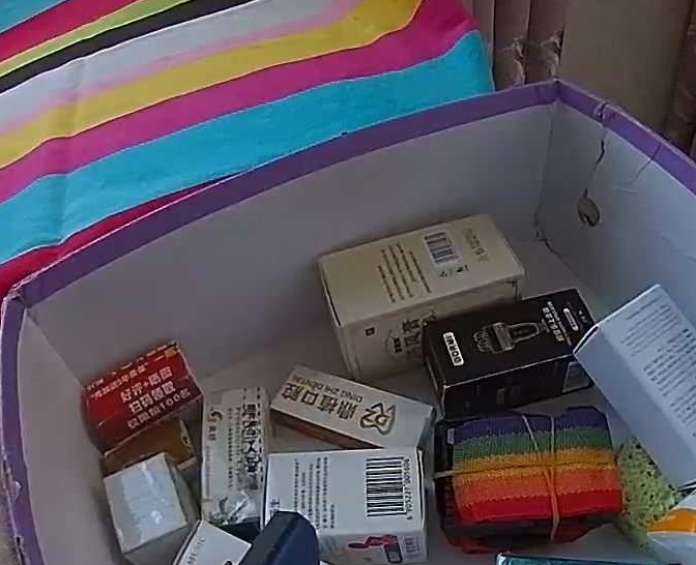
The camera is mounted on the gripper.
What's the distance to the surface at x=321, y=521 from the camera position in mm? A rough figure will do. Answer in a sentence.
It's roughly 247 mm from the lens.
What's the distance to the surface at x=496, y=370 from the camera position in mm? A rough figure will do. Answer in a sentence.
It's roughly 281 mm from the lens.
What's the distance to the surface at x=144, y=477 from the camera position in mm? A rough figure will do. Answer in a sentence.
It's roughly 265 mm from the lens.
What's the distance to the surface at x=357, y=402 from the camera position in mm? A rough figure will do. Answer in a sentence.
It's roughly 309 mm from the lens.
